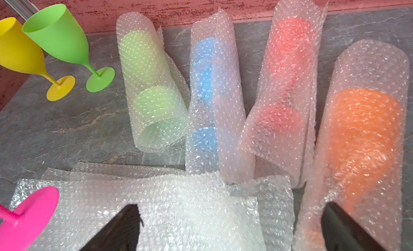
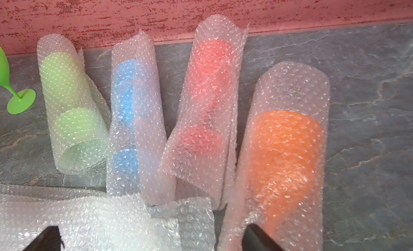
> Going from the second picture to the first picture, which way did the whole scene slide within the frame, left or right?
right
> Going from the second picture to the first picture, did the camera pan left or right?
left
